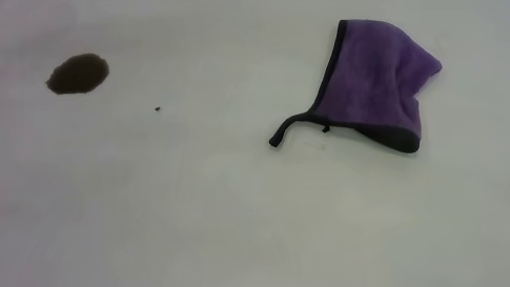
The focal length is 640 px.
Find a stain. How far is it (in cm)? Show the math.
Position in the image: (85, 72)
Opposite edges: (55, 92), (102, 59)
Size in pixels = √((102 − 55)² + (92 − 59)²) = 57 px
Real size ≈ 5.2 cm
Depth = focal length × real size ÷ size in pixels = 640 × 5.2 ÷ 57 = 58.4 cm
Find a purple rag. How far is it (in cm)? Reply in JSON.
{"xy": [376, 72], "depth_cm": 57.6}
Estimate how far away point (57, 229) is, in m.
0.507
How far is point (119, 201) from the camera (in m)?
0.521
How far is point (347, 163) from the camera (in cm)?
54.9
